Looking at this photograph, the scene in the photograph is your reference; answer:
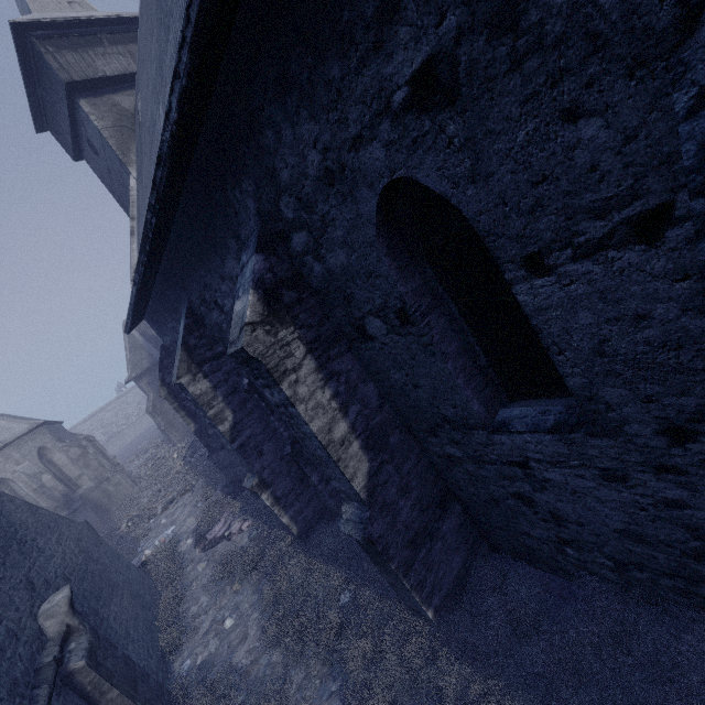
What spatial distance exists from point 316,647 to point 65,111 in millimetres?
16458

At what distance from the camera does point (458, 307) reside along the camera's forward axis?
11.8 ft

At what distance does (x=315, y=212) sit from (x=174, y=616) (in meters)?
10.6

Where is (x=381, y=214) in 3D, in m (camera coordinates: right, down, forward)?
(0.27, -1.26, 3.21)

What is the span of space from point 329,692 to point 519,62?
7634 mm

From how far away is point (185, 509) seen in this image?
16.2 meters

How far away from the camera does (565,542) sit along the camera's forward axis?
4250 mm

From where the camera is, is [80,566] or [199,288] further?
[80,566]

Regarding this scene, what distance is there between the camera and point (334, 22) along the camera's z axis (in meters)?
2.39

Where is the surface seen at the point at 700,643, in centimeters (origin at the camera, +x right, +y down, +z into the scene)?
(329, 276, 333)

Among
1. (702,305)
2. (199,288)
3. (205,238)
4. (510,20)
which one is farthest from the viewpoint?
(199,288)

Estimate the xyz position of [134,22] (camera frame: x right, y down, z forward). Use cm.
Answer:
(-726, -1101, 1177)

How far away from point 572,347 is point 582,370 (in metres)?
0.22

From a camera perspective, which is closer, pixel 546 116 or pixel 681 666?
pixel 546 116

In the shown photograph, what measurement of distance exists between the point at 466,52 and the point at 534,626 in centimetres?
554

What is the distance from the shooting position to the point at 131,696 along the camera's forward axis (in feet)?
18.5

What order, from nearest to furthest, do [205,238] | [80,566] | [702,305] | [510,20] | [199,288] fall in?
[510,20]
[702,305]
[205,238]
[199,288]
[80,566]

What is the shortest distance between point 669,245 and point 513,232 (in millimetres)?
846

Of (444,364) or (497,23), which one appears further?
(444,364)

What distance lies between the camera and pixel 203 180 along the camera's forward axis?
4523 mm

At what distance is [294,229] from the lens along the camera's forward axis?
13.0 feet

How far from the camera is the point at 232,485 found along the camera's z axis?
1280 cm

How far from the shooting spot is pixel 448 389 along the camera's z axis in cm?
393
